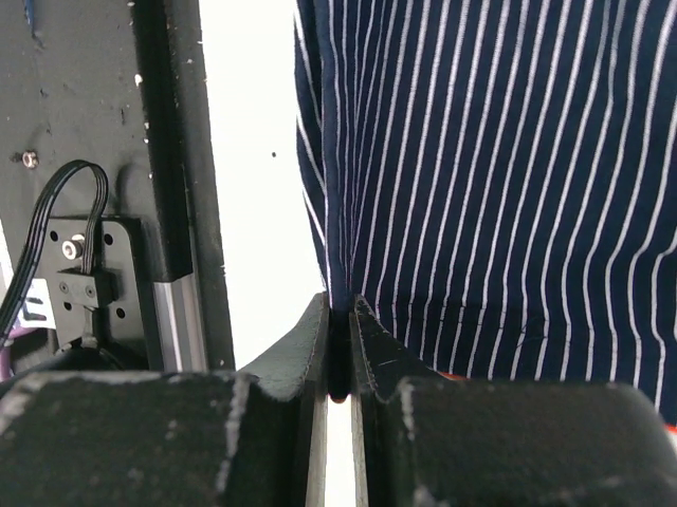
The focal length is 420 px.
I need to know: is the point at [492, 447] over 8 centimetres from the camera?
No
